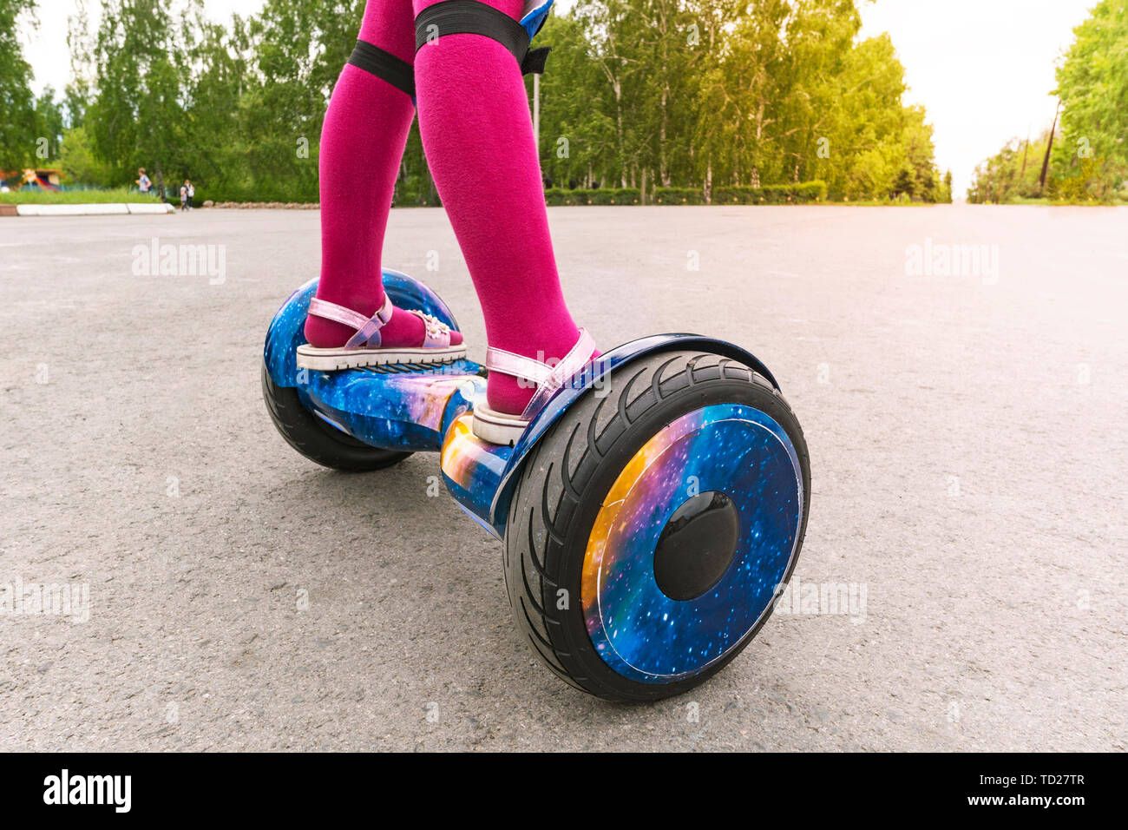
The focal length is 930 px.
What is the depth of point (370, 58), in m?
0.958
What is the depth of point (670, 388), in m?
0.663
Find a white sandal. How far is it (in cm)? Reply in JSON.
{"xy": [371, 341], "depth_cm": 102.3}
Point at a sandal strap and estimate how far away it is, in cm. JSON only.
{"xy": [541, 369], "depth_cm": 74.5}
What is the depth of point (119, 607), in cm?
86.7
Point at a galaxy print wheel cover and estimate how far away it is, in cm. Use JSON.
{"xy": [642, 518], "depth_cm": 66.2}
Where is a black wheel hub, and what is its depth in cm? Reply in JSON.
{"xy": [696, 545], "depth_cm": 68.2}
